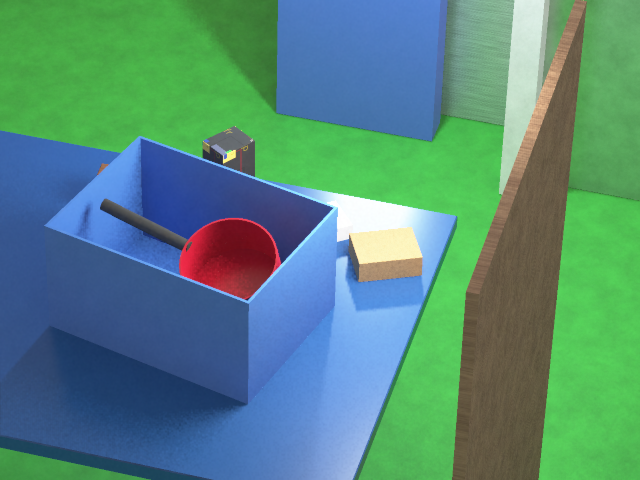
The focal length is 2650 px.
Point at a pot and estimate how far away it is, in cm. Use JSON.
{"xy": [216, 251], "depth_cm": 458.7}
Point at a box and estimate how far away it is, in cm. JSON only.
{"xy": [385, 254], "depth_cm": 470.1}
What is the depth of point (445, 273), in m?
5.95
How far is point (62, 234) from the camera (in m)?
4.45
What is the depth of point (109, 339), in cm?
453.4
